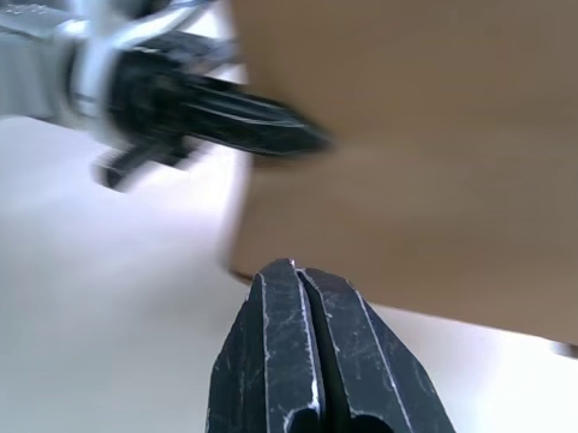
[request] How far does the camera sit from the surface at (10, 31)?
A. 814 millimeters
B. 226 millimeters
C. 531 millimeters
D. 347 millimeters
[reply] B. 226 millimeters
[request] Depth estimate for the surface at (436, 416), please.
A. 116 millimeters
B. 61 millimeters
[reply] B. 61 millimeters
[request] Estimate the distance that separates the surface at (436, 416) and the surface at (287, 360).
[reply] 20 millimeters
[request] What's the depth of the surface at (301, 308) in this frame?
A. 33 millimeters
B. 73 millimeters
[reply] B. 73 millimeters
[request] What is the true 3D distance from the surface at (10, 31) to the surface at (301, 308)?
A. 746 millimeters
B. 343 millimeters
C. 232 millimeters
D. 505 millimeters
[reply] C. 232 millimeters
[request] Roughly how far is the surface at (329, 334) from the surface at (286, 92) in the actual scene?
A. 54 millimeters
B. 136 millimeters
C. 216 millimeters
D. 86 millimeters
[reply] B. 136 millimeters
